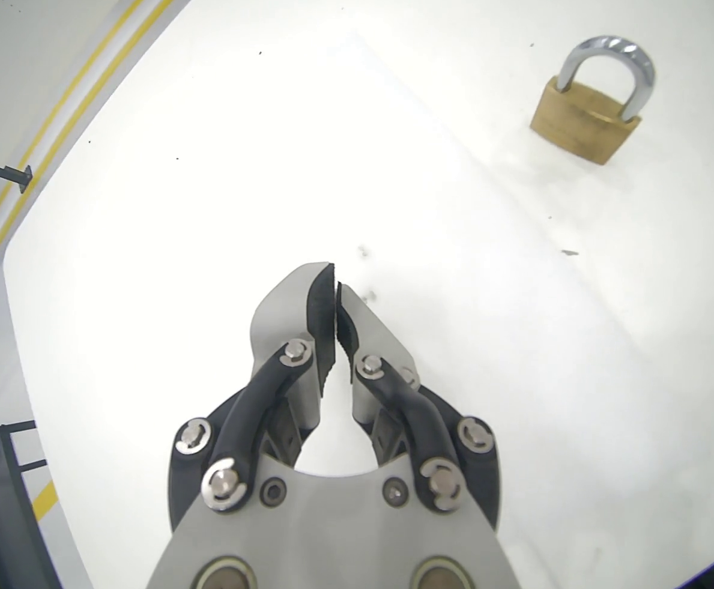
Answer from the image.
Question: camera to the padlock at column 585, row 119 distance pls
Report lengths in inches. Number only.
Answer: 5.2

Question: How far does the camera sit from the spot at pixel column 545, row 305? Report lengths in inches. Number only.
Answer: 5.9

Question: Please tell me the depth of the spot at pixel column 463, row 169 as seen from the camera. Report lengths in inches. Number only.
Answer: 6.8

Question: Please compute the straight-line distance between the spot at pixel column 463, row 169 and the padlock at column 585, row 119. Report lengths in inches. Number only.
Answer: 2.4

